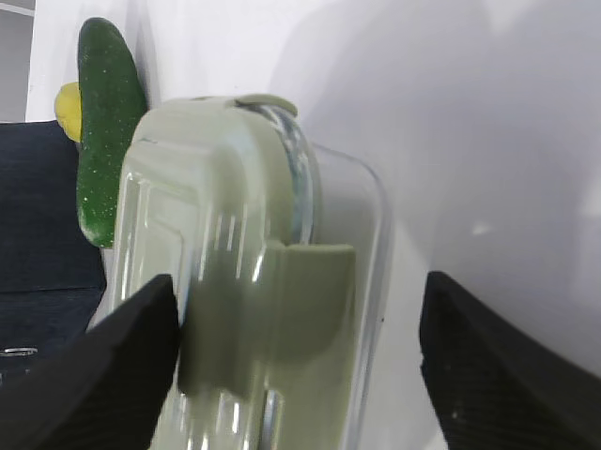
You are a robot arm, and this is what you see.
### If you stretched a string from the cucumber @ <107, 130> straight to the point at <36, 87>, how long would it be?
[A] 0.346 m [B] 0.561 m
B

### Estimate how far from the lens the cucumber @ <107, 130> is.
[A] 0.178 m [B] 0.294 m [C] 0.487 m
B

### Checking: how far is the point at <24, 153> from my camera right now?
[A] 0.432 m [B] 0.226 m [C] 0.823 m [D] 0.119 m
A

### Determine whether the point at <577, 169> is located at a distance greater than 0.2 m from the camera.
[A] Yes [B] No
B

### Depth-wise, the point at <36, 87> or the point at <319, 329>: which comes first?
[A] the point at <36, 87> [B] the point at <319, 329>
B

